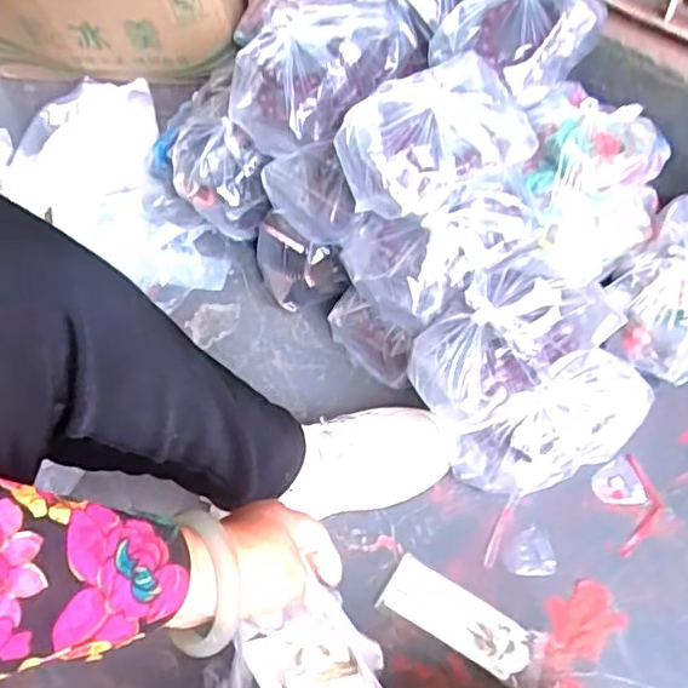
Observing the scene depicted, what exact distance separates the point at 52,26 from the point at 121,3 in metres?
0.11

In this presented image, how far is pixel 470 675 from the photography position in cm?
62.5

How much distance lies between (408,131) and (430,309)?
16.1 centimetres

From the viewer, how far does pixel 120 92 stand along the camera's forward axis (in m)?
0.97

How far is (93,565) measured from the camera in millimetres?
323

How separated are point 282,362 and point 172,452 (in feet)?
1.00

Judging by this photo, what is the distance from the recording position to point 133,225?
860 mm

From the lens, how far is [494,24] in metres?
0.65

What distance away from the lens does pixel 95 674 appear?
2.062ft

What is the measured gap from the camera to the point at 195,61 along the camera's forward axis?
0.94 metres

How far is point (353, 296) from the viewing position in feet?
2.43

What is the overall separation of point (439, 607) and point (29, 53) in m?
0.88

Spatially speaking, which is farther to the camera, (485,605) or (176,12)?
(176,12)

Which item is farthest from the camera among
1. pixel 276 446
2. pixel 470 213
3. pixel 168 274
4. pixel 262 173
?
pixel 168 274

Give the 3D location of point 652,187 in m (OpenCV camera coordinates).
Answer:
(0.324, -0.165, 0.750)

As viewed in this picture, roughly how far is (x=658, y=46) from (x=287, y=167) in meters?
0.39

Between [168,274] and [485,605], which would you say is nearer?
[485,605]

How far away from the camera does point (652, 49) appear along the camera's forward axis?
27.97 inches

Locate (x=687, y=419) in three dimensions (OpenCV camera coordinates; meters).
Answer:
(0.351, 0.077, 0.728)

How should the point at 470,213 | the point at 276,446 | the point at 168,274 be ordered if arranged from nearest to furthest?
the point at 276,446 → the point at 470,213 → the point at 168,274

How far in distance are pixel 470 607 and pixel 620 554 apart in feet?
0.49

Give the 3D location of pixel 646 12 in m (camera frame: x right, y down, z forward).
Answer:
(0.300, -0.328, 0.707)

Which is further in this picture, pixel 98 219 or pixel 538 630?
pixel 98 219
